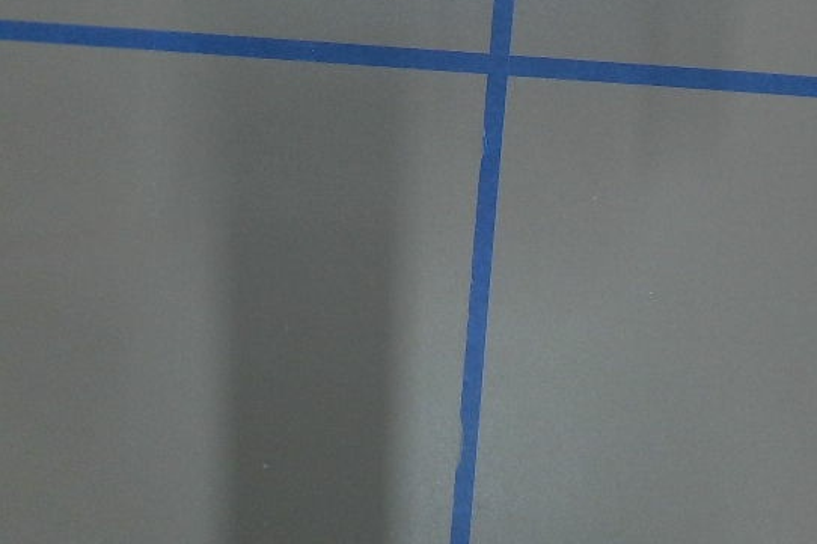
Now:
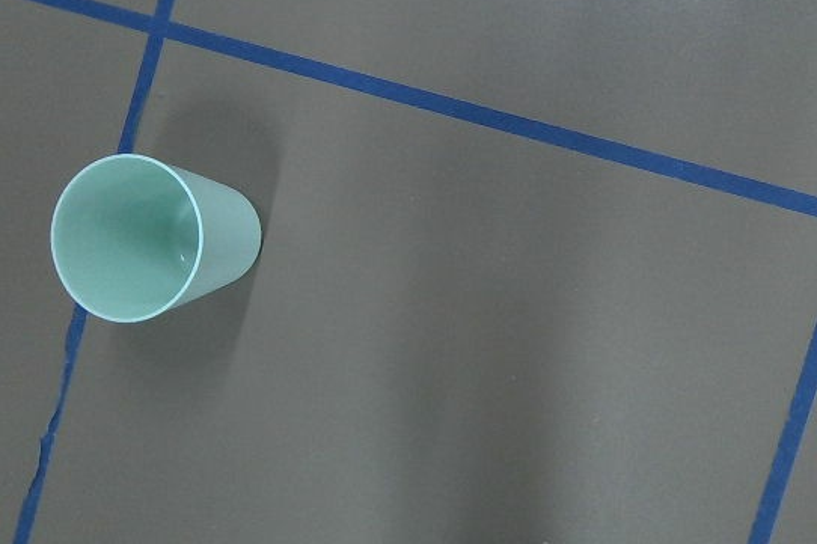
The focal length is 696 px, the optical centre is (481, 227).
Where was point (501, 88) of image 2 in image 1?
[109, 2]
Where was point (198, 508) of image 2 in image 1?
out of view
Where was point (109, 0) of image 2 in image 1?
out of view
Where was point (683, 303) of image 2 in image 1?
[348, 189]
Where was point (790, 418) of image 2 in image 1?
[478, 280]
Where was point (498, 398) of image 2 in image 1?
[186, 330]
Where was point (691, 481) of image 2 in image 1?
[397, 367]
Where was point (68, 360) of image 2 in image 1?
out of view
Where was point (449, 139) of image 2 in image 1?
[68, 68]
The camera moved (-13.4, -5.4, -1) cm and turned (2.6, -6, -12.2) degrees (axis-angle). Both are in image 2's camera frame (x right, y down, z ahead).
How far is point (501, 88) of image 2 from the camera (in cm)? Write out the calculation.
In image 1: (109, 2)
Lens distortion: small
With the camera's turn undone = (109, 2) rotated by (-2.6, 6, 12.2) degrees = (251, -16)
Disparity in x = 251 - 501 = -250 px
Pixels from centre = 251 - 481 = -230 px
Depth = (focal length * move right - pixels from centre * move ahead) / disparity = (696 * (-13.4) - (-230) * (-1)) / (-250) = (-9326.4 - 230) / (-250) = -9556.4 / (-250) = 38.2 cm
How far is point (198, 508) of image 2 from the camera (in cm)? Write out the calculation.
In image 1: out of view, so can't triangulate
Estimated depth ~ 40.9 cm
